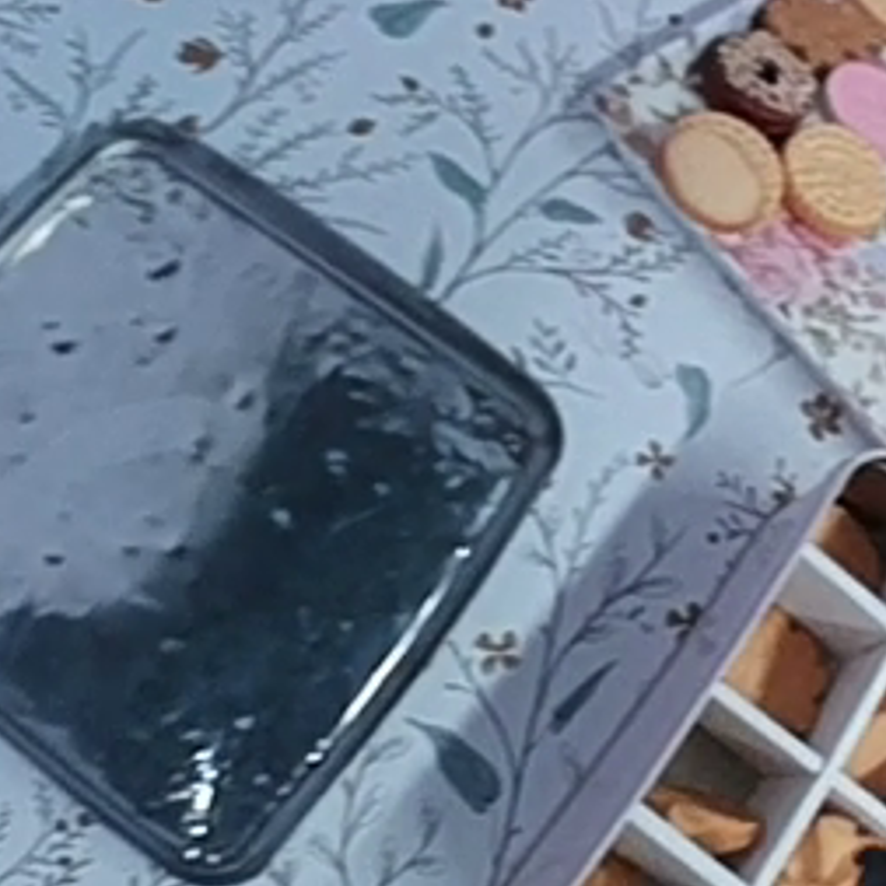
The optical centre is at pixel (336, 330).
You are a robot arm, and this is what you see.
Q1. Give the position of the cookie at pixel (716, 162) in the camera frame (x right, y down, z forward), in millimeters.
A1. [134, -59, 406]

